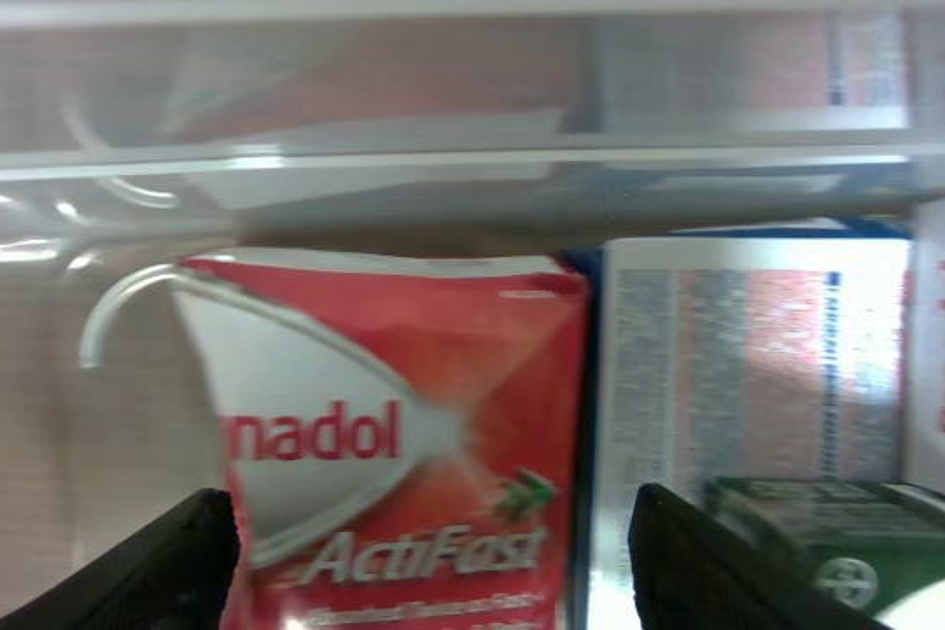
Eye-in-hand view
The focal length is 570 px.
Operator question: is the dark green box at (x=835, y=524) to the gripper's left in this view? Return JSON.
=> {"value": false}
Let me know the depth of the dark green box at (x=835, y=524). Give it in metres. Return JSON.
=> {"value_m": 0.085}
